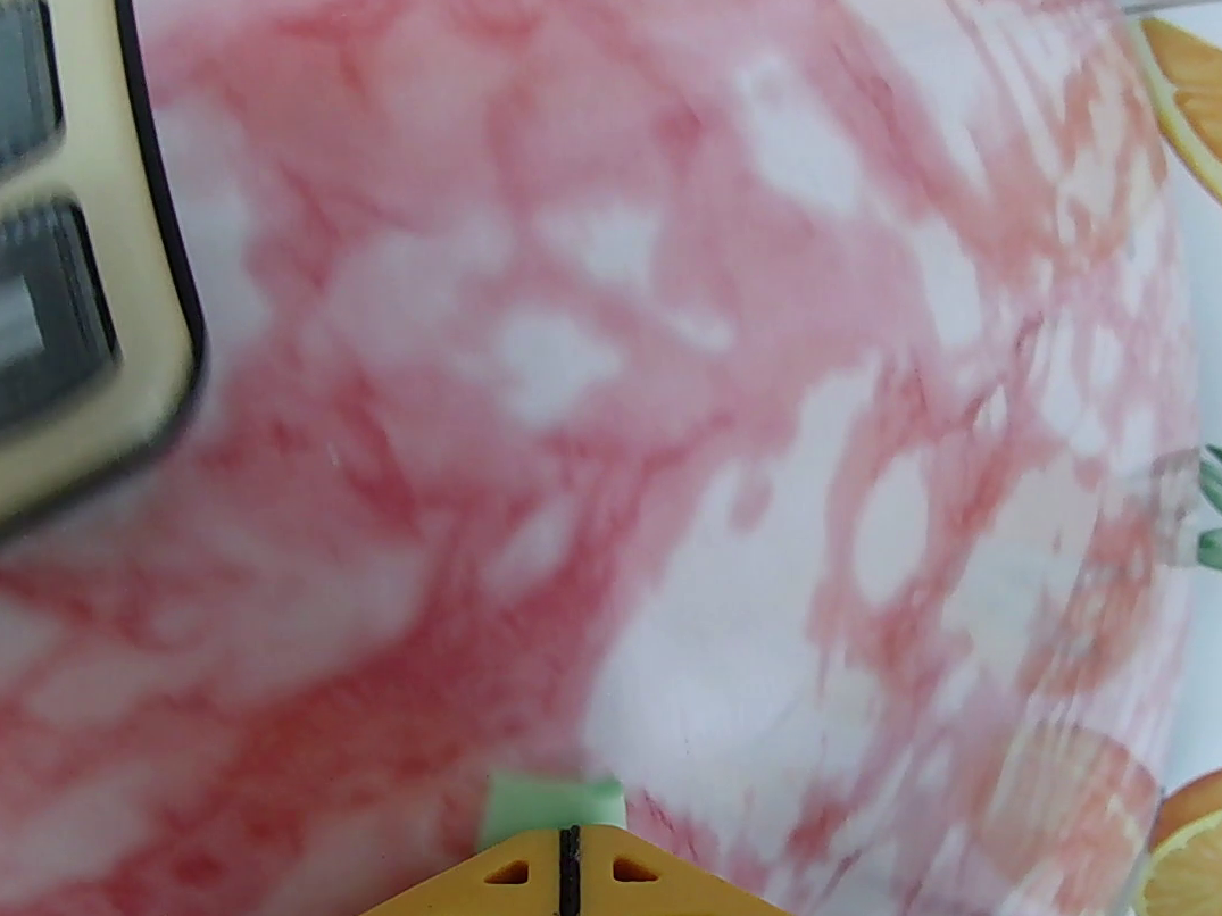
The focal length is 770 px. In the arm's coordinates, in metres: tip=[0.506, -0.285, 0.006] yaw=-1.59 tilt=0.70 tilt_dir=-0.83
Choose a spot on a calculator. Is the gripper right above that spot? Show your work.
Calculator: pixel (33, 319)
Where the gripper would land: (525, 833)
Error right in the image ≈ -0.054 m
Error up in the image ≈ 0.058 m
Image right, in the arm's axes = (cos(yaw), sin(yaw)) = (cos(-1.59), sin(-1.59)) = (-0.019, -1.000)
Image up, in the arm's axes = (-sin(yaw), cos(yaw)) = (1.000, -0.019)
Move = error right * image right + error up * image up = -0.054 * (-0.019, -1.000) + 0.058 * (1.000, -0.019) = (0.059, 0.053) m
Goal = tip + move = (0.506, -0.285) + (0.059, 0.053) = (0.565, -0.232) m
Distance to move = sqrt(0.059^2 + 0.053^2) = 0.079 m
Lined up (within 0.02 m)? 0.079 >= 0.02, so no
